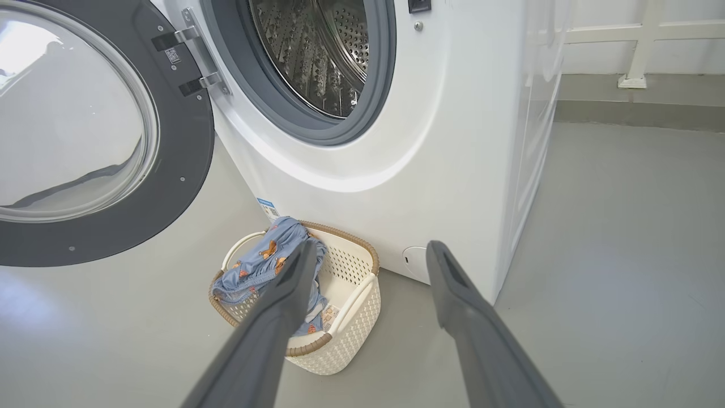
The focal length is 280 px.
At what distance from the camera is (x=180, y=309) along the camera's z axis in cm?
64.0

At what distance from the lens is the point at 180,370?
52.2 centimetres

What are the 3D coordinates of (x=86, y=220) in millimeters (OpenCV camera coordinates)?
(-436, 27, 425)

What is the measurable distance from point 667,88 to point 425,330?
97.7 centimetres

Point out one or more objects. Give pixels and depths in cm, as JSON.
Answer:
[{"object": "steel drum", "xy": [317, 50], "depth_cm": 56.9}, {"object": "basket", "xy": [352, 322], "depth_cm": 38.1}]

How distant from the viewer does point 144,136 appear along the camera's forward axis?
44.0 cm

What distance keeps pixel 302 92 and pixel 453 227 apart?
0.369 meters

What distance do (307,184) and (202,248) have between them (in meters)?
0.491

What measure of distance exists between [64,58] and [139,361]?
567 mm

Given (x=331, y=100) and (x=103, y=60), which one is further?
(x=331, y=100)

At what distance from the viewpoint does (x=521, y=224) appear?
1.658 feet

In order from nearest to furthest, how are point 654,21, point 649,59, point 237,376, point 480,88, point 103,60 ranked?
point 237,376 → point 480,88 → point 103,60 → point 654,21 → point 649,59

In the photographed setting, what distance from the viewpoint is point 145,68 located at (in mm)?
414

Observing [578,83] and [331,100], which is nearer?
[331,100]

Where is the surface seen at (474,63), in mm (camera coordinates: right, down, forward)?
(99, -122, 241)

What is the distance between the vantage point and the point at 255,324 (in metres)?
0.068

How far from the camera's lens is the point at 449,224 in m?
0.386

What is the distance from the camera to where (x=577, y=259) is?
507 mm
